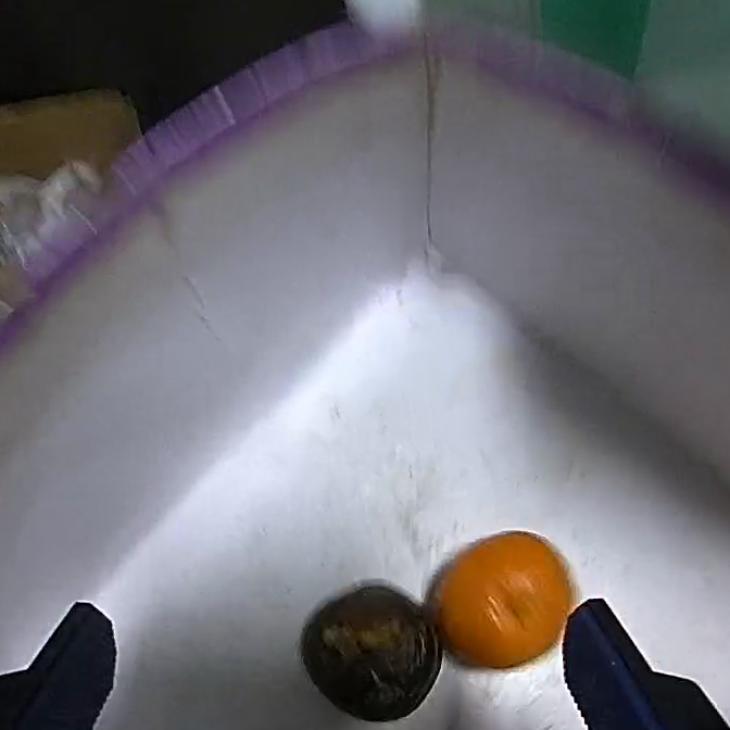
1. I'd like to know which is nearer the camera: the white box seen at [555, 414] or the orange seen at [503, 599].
The orange.
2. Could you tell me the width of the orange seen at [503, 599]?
4.4 cm.
